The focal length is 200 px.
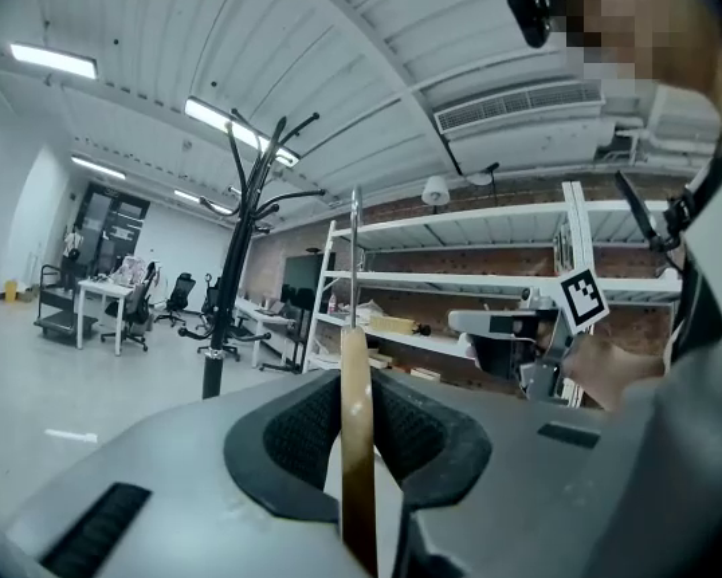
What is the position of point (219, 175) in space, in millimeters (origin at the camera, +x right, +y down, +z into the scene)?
(-2444, -1962, 2715)

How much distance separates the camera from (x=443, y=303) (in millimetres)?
1835

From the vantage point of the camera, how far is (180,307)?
11.147ft

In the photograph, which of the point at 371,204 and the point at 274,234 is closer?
the point at 371,204

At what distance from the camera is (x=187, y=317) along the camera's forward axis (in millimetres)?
3971

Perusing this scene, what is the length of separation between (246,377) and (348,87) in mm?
3289

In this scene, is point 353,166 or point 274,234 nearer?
point 353,166

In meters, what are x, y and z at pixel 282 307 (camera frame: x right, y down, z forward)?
(-1.252, 0.313, 3.100)

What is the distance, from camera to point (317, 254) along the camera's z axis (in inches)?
104.08

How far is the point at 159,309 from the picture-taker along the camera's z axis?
6.565ft

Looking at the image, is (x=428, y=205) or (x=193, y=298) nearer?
(x=428, y=205)

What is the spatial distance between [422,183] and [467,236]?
0.934m

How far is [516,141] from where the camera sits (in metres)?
1.126

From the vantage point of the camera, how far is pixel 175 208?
138.24 inches

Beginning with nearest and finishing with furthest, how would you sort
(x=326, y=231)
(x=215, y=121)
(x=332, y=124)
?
(x=215, y=121) < (x=332, y=124) < (x=326, y=231)

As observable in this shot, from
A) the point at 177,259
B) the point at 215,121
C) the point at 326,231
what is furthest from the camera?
the point at 177,259

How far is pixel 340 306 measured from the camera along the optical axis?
2.024 meters

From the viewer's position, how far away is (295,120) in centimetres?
159.8

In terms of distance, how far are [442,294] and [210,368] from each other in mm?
1836

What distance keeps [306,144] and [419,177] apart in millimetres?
1447

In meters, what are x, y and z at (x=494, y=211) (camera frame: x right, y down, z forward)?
(0.851, -0.477, 1.108)

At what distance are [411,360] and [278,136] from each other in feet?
6.600

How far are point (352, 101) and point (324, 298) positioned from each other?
1.974 m
